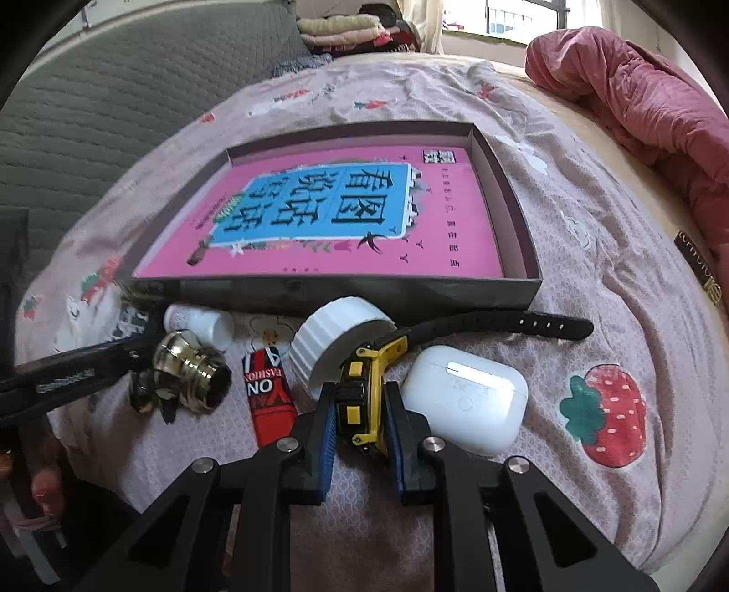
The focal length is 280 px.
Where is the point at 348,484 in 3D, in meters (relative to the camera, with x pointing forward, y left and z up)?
(0.104, 0.006, -0.071)

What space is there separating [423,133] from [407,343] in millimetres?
237

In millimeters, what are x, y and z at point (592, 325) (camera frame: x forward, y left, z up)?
(110, -121, -3)

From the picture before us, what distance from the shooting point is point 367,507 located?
9.6 centimetres

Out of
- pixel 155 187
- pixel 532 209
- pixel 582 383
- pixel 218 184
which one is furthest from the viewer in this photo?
pixel 155 187

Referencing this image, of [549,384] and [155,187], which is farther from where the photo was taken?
[155,187]

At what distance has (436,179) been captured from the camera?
0.208 meters

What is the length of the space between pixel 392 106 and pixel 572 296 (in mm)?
403

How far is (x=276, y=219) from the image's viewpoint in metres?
0.204

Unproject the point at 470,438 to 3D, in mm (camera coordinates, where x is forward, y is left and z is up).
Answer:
(103, -45, -50)

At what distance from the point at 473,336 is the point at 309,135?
276mm

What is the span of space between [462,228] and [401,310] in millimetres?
79

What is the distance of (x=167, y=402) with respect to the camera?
135mm

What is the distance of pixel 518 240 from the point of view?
131 millimetres

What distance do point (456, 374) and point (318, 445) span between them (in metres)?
0.068

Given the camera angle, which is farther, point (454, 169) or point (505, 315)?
point (454, 169)

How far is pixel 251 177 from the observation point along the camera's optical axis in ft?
0.869

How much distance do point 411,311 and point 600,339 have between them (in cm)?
11.2

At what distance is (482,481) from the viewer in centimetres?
6.1

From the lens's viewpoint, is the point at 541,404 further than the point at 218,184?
No

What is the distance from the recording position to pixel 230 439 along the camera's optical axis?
0.121 m

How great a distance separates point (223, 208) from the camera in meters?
0.235

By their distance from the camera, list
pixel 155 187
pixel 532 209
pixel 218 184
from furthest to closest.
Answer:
pixel 155 187 → pixel 218 184 → pixel 532 209
